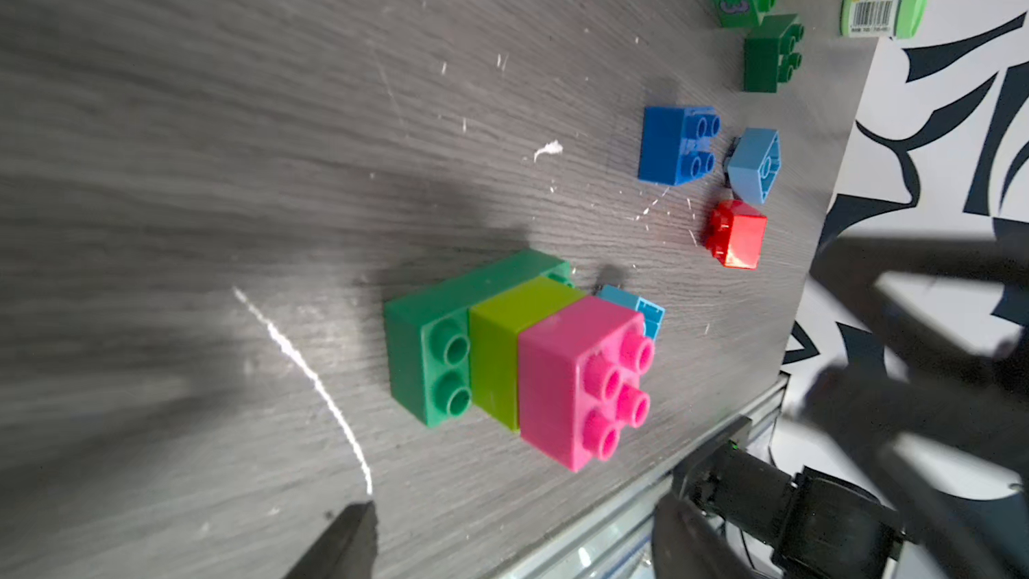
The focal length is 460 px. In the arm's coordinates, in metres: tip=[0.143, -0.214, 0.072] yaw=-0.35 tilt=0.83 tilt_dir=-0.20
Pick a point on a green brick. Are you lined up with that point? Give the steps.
Green brick: pixel (504, 315)
Spot straight below the gripper: (356, 403)
Gap right in the image ≈ 0.030 m
Gap up in the image ≈ 0.025 m
Image right, in the arm's axes = (cos(yaw), sin(yaw)) = (cos(-0.35), sin(-0.35)) = (0.939, -0.343)
Image up, in the arm's axes = (-sin(yaw), cos(yaw)) = (0.343, 0.939)
Move = gap right × image right + gap up × image up = 0.030 × (0.939, -0.343) + 0.025 × (0.343, 0.939) = (0.037, 0.013) m
New position = tip + move = (0.143, -0.214) + (0.037, 0.013) = (0.180, -0.201) m
Length of the move = √(0.037² + 0.013²) = 0.039 m
Lined up (within 0.02 m)? 0.039 ≥ 0.02, so no
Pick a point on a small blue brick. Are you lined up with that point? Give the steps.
Small blue brick: pixel (678, 160)
Spot straight below the gripper: (356, 403)
Gap right in the image ≈ 0.151 m
Gap up in the image ≈ 0.051 m
Image right, in the arm's axes = (cos(yaw), sin(yaw)) = (cos(-0.35), sin(-0.35)) = (0.939, -0.343)
Image up, in the arm's axes = (-sin(yaw), cos(yaw)) = (0.343, 0.939)
Move = gap right × image right + gap up × image up = 0.151 × (0.939, -0.343) + 0.051 × (0.343, 0.939) = (0.159, -0.004) m
New position = tip + move = (0.143, -0.214) + (0.159, -0.004) = (0.302, -0.218) m
Length of the move = √(0.159² + (-0.004)²) = 0.159 m
Lined up (within 0.02 m)? 0.159 ≥ 0.02, so no
